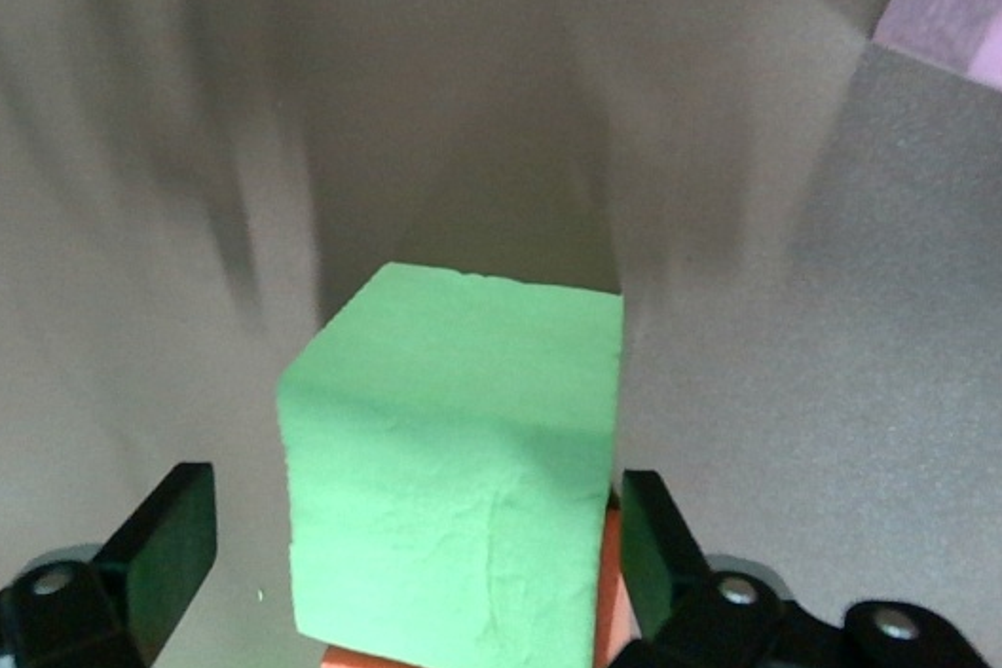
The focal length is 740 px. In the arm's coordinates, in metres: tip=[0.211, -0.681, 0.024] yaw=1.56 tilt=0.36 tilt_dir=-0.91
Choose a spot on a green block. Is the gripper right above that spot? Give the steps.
Green block: at (448, 408)
Going straight down, the gripper lands at: (418, 510)
Gap right in the image ~ 0.016 m
Gap up in the image ~ 0.041 m
Image right, in the arm's axes = (cos(yaw), sin(yaw)) = (cos(1.56), sin(1.56)) = (0.011, 1.000)
Image up, in the arm's axes = (-sin(yaw), cos(yaw)) = (-1.000, 0.011)
Move = gap right * image right + gap up * image up = 0.016 * (0.011, 1.000) + 0.041 * (-1.000, 0.011) = (-0.041, 0.016) m
Goal = tip + move = (0.211, -0.681) + (-0.041, 0.016) = (0.170, -0.665) m
Distance to move = sqrt((-0.041)**2 + 0.016**2) = 0.044 m
Lined up (within 0.02 m)? 0.044 >= 0.02, so no
